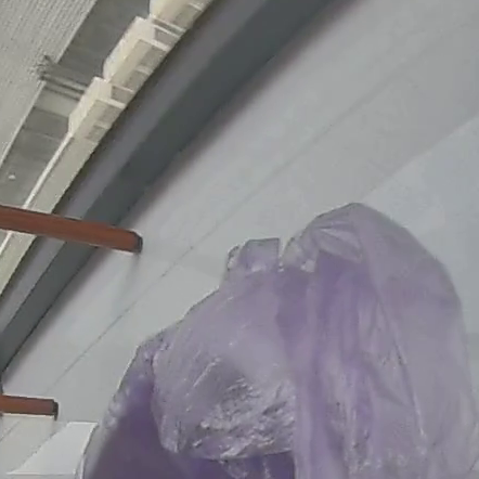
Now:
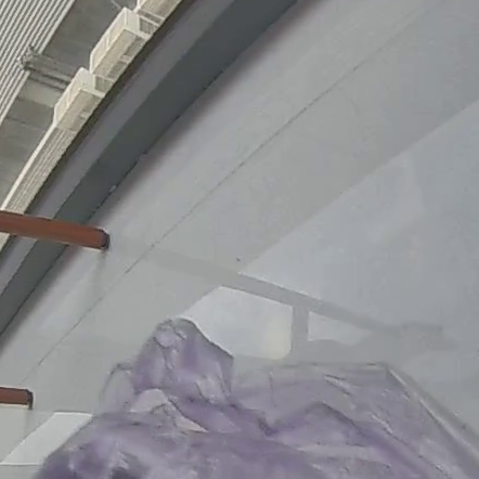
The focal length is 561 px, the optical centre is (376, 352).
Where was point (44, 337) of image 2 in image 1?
[71, 344]
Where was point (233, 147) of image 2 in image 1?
[272, 147]
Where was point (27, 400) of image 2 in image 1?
[52, 410]
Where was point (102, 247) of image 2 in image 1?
[134, 250]
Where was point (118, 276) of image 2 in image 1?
[151, 281]
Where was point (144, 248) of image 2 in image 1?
[180, 251]
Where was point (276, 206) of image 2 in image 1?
[323, 208]
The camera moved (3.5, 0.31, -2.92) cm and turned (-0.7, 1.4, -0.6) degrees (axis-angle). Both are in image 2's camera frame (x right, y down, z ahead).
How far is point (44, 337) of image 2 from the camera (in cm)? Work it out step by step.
In image 1: (71, 344)
Lens distortion: too large to triangulate
Estimated depth ≈ 82.3 cm
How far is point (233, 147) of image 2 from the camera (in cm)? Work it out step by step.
In image 1: (272, 147)
Lens distortion: too large to triangulate
Estimated depth ≈ 54.0 cm
